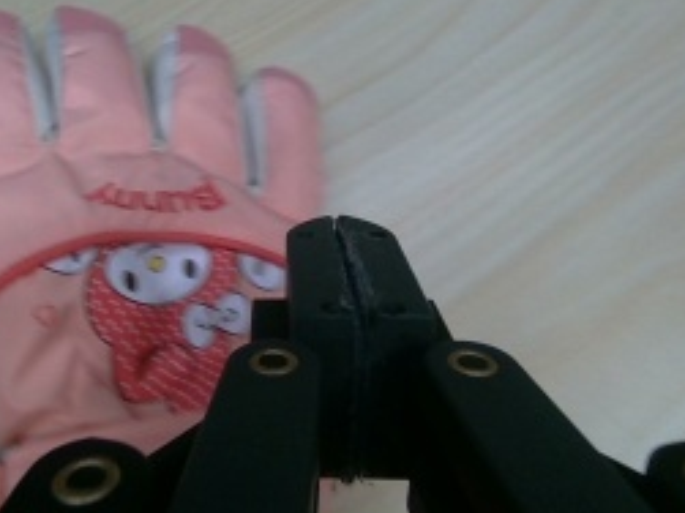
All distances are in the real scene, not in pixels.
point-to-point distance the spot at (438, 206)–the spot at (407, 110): 3.7 centimeters.
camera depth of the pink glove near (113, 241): 13.3 centimeters.
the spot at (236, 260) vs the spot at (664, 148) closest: The spot at (236, 260).
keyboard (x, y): Can't see any keyboard.
